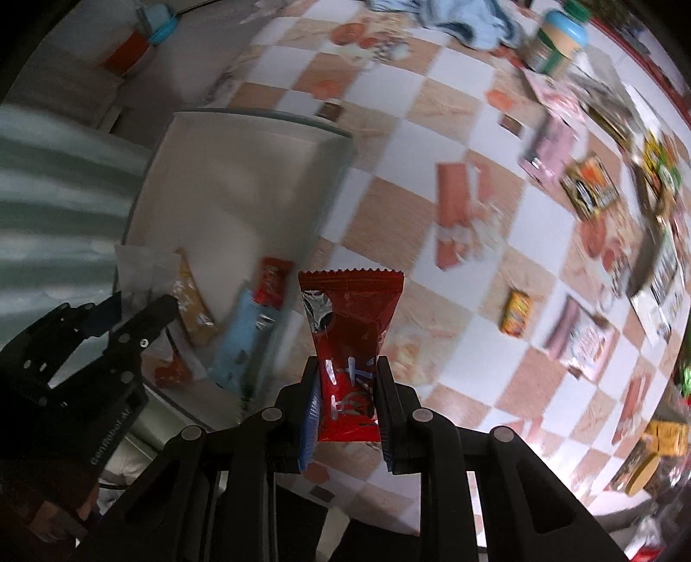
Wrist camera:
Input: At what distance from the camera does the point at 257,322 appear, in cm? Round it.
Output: 25
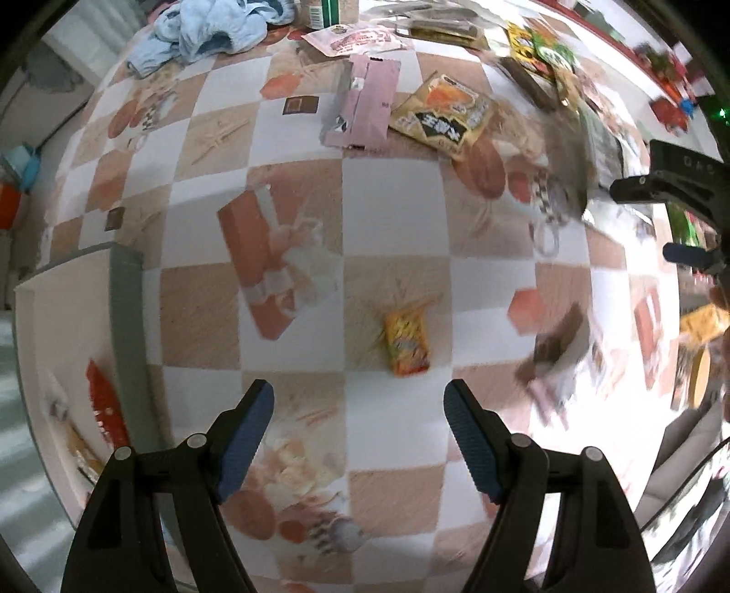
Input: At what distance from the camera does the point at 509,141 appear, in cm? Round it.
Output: 17
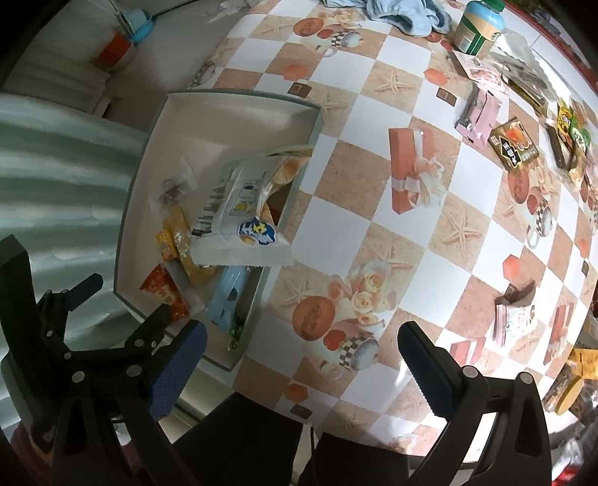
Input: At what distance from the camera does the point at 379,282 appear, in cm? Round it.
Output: 23
